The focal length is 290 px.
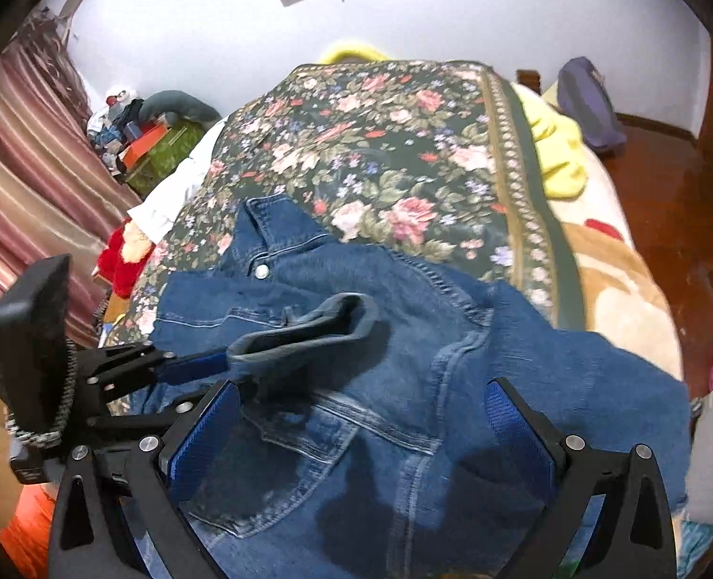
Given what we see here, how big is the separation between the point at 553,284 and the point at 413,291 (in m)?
0.114

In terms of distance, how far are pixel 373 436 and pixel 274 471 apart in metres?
0.084

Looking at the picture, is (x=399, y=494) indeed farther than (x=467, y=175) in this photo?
No

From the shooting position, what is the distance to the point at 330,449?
18.4cm

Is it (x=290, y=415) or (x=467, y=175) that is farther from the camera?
(x=467, y=175)

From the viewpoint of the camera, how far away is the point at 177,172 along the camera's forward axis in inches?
27.37

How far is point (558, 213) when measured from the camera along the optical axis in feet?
0.944

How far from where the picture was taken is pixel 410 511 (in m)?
0.130

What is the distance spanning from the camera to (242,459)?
0.683 feet

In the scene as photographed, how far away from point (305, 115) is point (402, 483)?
0.670 m

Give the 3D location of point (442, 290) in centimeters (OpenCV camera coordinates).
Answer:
(6.6, 0.1, 21.9)

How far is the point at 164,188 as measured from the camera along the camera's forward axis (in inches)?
25.90

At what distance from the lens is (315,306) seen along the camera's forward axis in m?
0.272

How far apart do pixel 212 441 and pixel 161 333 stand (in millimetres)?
414

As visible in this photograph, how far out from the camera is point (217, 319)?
37.0 cm

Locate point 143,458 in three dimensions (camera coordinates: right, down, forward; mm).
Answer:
(-60, 47, 54)

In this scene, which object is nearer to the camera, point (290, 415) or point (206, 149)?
point (290, 415)

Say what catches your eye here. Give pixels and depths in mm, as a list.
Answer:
- denim jacket (358, 355): 223 mm
- bed (609, 279): 174 mm
- yellow cloth (559, 165): 278 mm
- floral bedspread (382, 132): 357 mm
